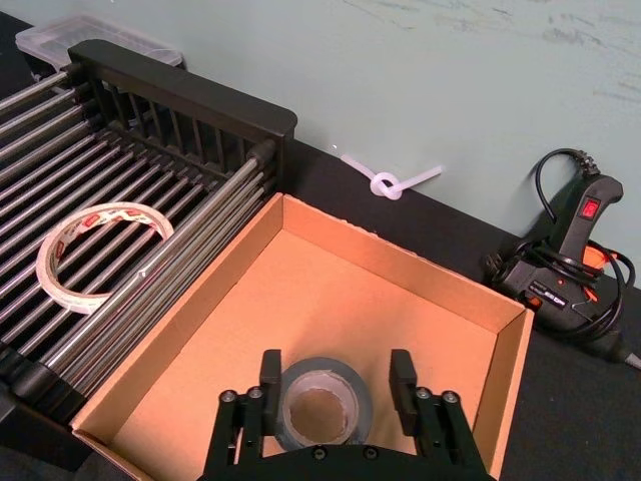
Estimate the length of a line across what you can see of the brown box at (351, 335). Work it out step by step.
True size ≈ 23.3 cm
Endpoints: (145, 338), (529, 334)
Size in the image = √((529 - 145)² + (338 - 334)²) = 384 px
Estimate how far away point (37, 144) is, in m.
0.343
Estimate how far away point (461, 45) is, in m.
0.269
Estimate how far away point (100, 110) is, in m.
0.365
